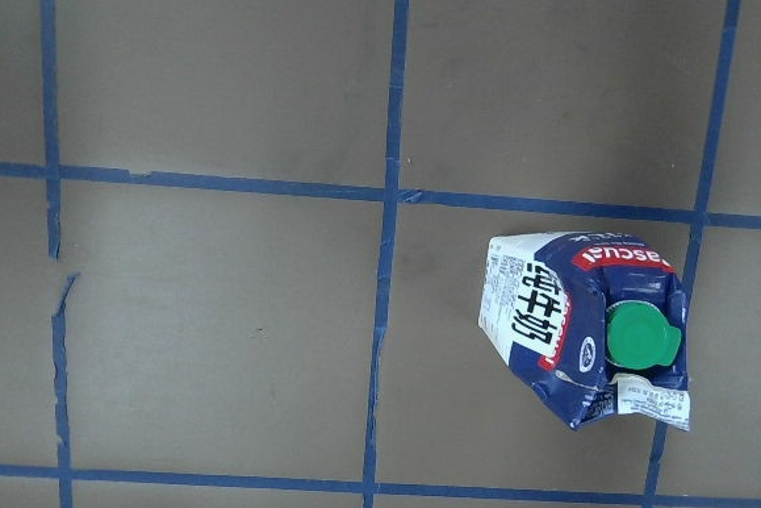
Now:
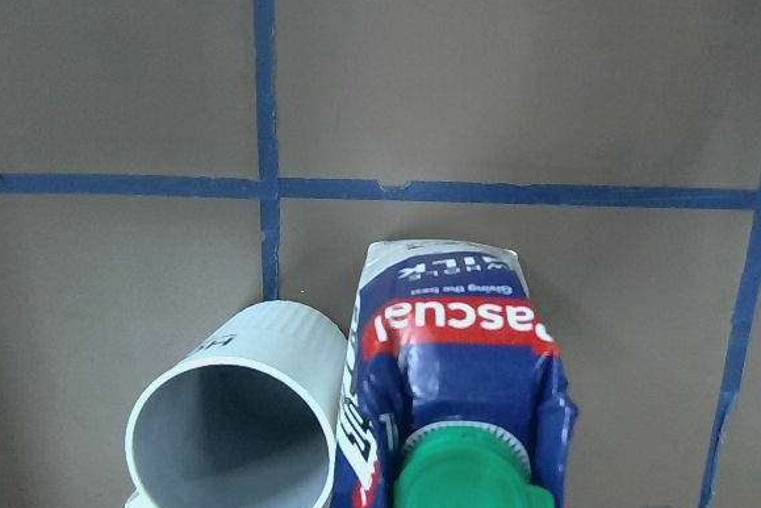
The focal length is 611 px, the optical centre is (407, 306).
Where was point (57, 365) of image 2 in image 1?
out of view
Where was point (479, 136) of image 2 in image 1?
[196, 143]
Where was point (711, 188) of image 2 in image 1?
[353, 186]
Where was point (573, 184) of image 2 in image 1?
[262, 179]
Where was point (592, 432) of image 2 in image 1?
[287, 354]
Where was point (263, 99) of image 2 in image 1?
[48, 111]
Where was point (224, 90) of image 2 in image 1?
[20, 104]
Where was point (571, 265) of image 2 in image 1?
[264, 234]
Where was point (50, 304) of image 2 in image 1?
out of view
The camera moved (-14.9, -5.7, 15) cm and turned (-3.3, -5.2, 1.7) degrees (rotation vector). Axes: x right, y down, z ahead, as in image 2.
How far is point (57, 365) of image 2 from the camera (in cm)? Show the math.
In image 1: out of view, so can't triangulate
Estimated depth ≈ 33.2 cm
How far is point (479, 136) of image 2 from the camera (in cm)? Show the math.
In image 1: (196, 143)
Lens distortion: small
Corrected for the turn = (196, 143) rotated by (3.3, 5.2, -1.7) degrees = (248, 115)
Disparity in x = 248 − 479 = -231 px
Pixels from centre = 248 − 407 = -159 px
Depth = (focal length × move right − pixels from centre × move ahead) / disparity = (611 × (-14.9) − (-159) × 15) / (-231) = (-9103.9 − (-2385)) / (-231) = -6718.9 / (-231) = 29.1 cm
